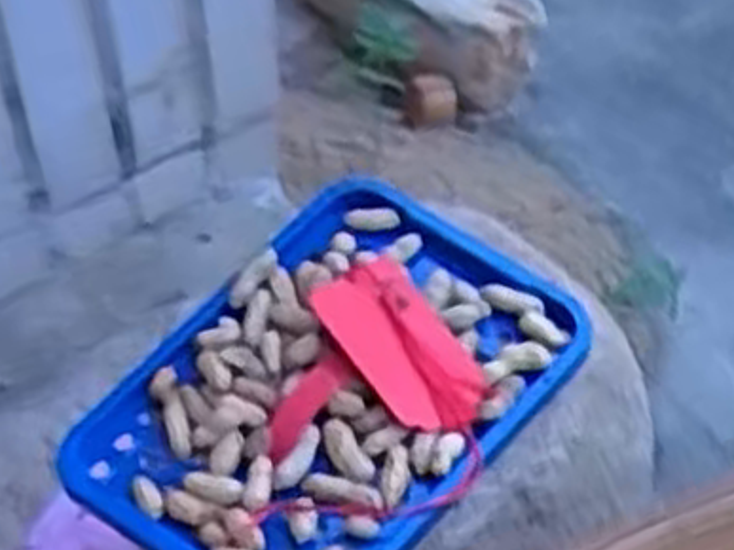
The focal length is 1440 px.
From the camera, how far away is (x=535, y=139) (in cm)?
128.5

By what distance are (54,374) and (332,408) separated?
0.38 meters

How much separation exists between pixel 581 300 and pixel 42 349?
17.34 inches

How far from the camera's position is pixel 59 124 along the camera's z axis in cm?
103.1

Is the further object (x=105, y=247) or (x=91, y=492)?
(x=105, y=247)

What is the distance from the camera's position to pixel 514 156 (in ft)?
4.19

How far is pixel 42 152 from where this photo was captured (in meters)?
1.04

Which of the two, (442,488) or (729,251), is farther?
(729,251)

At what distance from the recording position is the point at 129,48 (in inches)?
40.19

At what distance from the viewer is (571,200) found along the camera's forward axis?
1.24 m

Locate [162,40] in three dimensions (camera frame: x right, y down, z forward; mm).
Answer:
(-143, -163, 1028)

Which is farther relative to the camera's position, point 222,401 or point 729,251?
point 729,251

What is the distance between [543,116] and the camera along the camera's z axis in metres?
1.30

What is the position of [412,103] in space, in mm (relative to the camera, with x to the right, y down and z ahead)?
(41, -151, 1291)

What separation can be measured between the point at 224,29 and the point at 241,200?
0.504 feet

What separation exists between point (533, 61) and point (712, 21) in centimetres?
19.9

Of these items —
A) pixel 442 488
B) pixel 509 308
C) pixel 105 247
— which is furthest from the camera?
pixel 105 247

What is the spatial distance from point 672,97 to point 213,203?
45.0 centimetres

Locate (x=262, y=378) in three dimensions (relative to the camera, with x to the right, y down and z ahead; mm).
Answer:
(-54, 54, 744)

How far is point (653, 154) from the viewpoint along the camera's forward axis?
50.35 inches

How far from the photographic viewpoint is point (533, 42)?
1.30 m

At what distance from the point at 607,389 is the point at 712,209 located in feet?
1.70

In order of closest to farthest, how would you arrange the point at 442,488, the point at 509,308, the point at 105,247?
the point at 442,488
the point at 509,308
the point at 105,247
